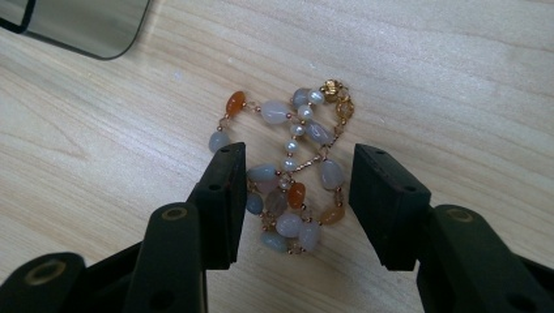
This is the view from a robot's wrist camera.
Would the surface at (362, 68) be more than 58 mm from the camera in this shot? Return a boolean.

True

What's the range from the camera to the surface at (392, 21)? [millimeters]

About 105 mm.

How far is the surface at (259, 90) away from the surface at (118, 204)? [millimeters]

About 78 mm.

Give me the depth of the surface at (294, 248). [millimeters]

About 115 mm.

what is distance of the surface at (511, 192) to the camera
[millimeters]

About 107 mm.

